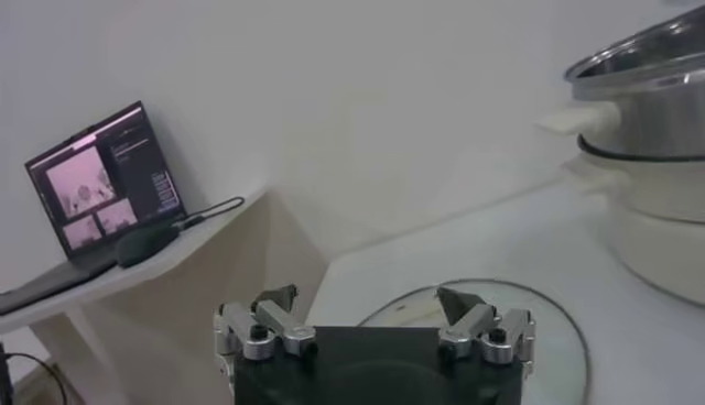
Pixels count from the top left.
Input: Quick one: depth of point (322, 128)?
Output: 70.2 cm
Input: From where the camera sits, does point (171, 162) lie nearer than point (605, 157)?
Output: No
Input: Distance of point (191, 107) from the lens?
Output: 73.2 cm
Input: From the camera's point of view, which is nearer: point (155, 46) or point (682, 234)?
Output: Point (682, 234)
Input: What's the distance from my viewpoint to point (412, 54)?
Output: 63.3 cm
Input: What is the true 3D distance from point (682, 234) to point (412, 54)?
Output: 47.6 cm
